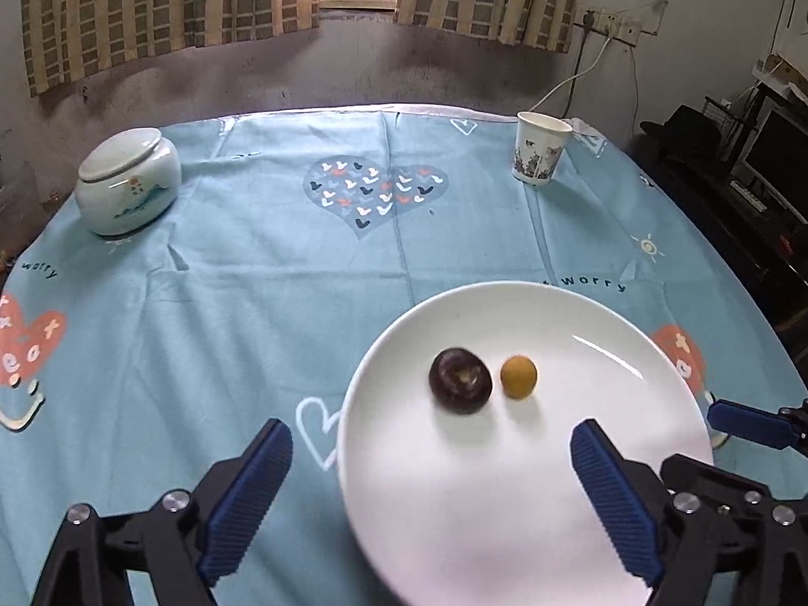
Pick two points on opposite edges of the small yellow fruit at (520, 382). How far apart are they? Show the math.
Real span ~ 3.1 cm
Opposite edges: (512, 355), (525, 398)
Span in the image = sqrt((525 - 512)**2 + (398 - 355)**2) = 45 px
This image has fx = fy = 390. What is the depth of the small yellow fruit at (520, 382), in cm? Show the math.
Distance = focal length * real span / span in the image = 390 * 3.1 / 45 = 26.9 cm
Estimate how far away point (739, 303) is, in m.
0.355
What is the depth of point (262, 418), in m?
0.229
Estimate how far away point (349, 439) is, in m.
0.199
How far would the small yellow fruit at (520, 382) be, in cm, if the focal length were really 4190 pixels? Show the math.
Distance = focal length * real span / span in the image = 4190 * 3.1 / 45 = 288.6 cm
